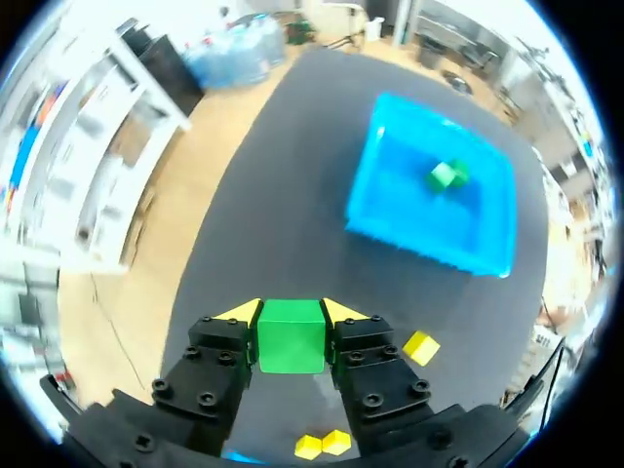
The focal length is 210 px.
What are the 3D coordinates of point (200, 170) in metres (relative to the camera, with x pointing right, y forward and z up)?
(-0.626, 1.160, 0.364)

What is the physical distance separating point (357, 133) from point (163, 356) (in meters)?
0.474

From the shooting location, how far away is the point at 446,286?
21.9 cm

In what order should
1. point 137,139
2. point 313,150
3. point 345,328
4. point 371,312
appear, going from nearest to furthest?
point 345,328 < point 371,312 < point 313,150 < point 137,139

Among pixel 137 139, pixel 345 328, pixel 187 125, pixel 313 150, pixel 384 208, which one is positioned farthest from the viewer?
pixel 187 125

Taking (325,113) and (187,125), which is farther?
(187,125)

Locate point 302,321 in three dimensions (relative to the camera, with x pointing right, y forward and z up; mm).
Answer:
(1, 87, -42)

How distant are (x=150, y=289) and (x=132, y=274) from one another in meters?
0.217

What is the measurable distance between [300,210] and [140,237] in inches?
54.15

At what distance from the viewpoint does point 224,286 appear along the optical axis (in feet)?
0.824

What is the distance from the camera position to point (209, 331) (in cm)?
6.8

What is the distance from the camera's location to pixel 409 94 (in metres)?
0.289

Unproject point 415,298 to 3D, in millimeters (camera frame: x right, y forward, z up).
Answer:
(148, 222, -91)

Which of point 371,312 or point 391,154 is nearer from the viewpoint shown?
point 371,312

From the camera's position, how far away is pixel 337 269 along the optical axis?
9.53 inches

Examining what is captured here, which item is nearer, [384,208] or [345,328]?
[345,328]

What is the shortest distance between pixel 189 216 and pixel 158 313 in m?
0.659

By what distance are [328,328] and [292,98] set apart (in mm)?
352

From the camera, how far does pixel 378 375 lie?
2.01 inches

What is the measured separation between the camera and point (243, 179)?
0.281 m

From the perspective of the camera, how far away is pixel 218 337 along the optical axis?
0.066m

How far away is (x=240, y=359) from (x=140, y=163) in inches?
58.61

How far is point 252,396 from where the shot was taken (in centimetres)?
21.3
